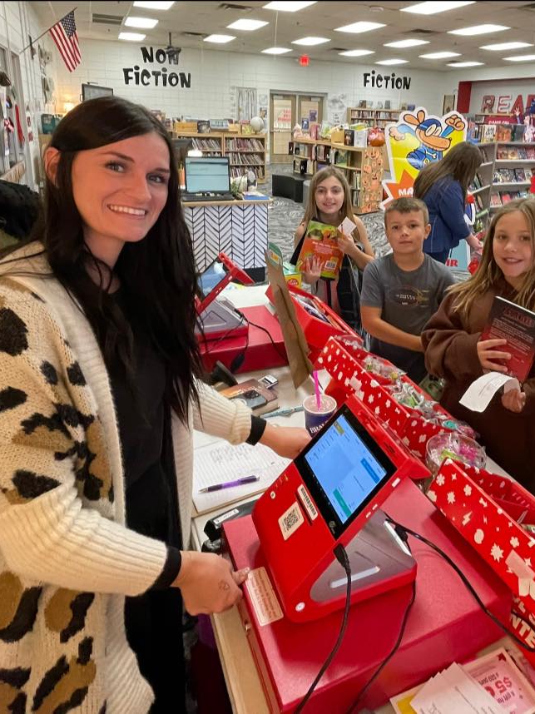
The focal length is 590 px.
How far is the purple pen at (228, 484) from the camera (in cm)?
168.0
